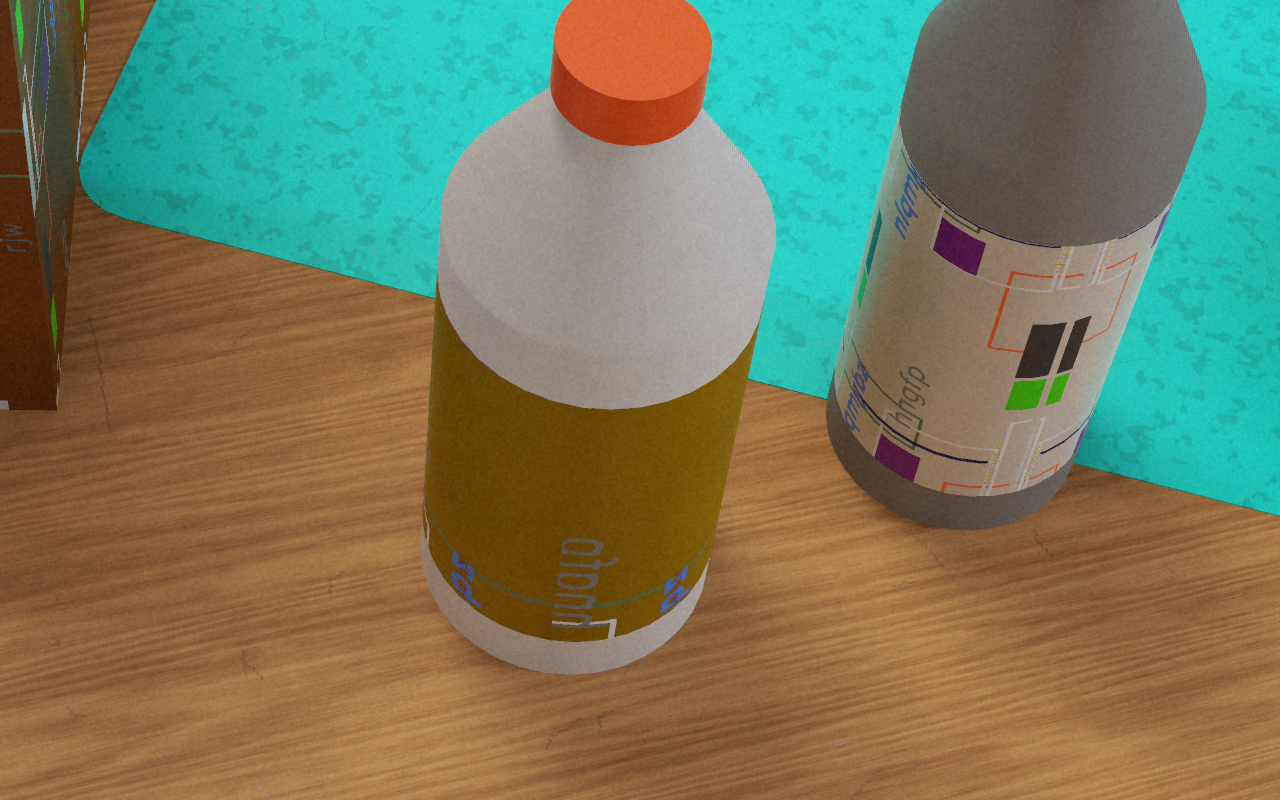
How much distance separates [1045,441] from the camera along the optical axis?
687 mm

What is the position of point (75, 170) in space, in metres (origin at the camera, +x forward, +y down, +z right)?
(0.746, -0.058, -0.144)

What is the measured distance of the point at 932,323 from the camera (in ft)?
2.149

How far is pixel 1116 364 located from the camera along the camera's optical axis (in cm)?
74.6

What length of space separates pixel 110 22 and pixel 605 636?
9.21 inches

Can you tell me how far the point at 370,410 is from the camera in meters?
0.717

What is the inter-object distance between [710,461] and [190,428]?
147mm

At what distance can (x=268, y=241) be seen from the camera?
0.744m

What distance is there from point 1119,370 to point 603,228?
0.727 feet

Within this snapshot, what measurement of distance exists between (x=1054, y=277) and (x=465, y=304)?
0.131 meters

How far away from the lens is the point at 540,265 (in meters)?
0.573

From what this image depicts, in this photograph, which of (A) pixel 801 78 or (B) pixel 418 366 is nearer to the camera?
(B) pixel 418 366

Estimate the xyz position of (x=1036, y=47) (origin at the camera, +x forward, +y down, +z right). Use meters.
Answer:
(0.595, -0.072, 0.081)

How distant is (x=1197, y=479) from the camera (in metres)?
0.728

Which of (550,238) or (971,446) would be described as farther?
(971,446)

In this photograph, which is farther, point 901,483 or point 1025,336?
point 901,483

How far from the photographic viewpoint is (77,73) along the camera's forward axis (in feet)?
2.453
